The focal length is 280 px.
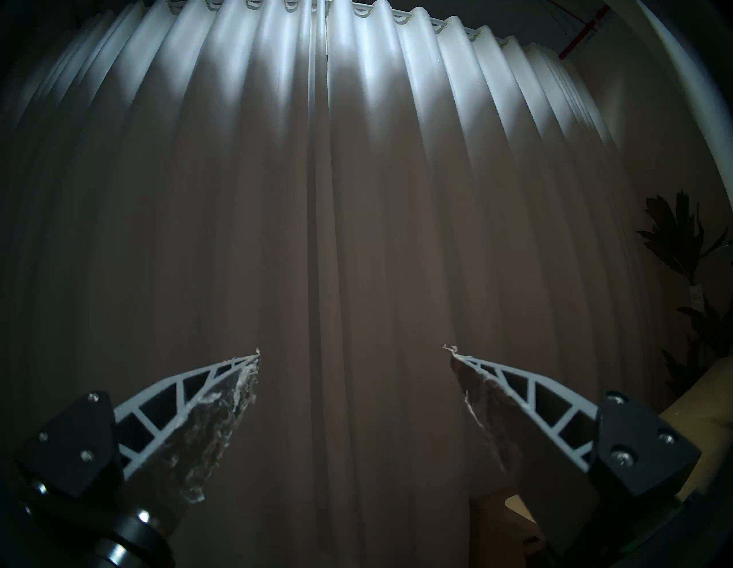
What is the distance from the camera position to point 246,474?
696mm

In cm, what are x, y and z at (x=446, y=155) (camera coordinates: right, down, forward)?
(36.6, -54.8, 116.7)

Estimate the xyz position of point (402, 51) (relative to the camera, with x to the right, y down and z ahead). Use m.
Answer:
(0.208, -1.183, 1.274)

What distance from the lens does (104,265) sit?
2.403 feet

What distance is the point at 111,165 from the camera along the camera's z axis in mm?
813

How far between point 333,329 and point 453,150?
939 millimetres

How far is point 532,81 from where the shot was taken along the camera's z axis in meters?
1.438

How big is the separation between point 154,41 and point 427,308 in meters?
1.728

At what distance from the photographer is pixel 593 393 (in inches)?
38.52

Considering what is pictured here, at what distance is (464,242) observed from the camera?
3.499 feet

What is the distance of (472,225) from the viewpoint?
1.084 m

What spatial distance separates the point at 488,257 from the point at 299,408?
2.828 ft

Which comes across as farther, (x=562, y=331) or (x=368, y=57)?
(x=368, y=57)

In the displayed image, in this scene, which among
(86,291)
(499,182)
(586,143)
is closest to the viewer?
(86,291)

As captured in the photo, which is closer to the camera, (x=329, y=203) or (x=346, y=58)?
(x=329, y=203)

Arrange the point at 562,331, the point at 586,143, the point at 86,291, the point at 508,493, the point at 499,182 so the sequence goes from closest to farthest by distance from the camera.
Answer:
the point at 86,291, the point at 508,493, the point at 562,331, the point at 499,182, the point at 586,143

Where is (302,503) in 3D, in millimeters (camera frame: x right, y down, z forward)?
(-164, 614, 695)

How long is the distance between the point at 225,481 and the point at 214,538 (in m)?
0.195

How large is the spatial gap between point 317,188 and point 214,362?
0.632 m

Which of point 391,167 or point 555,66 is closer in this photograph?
point 391,167

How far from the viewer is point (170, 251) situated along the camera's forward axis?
79.1cm

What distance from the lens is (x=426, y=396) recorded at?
34.21 inches

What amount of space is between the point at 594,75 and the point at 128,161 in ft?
9.488
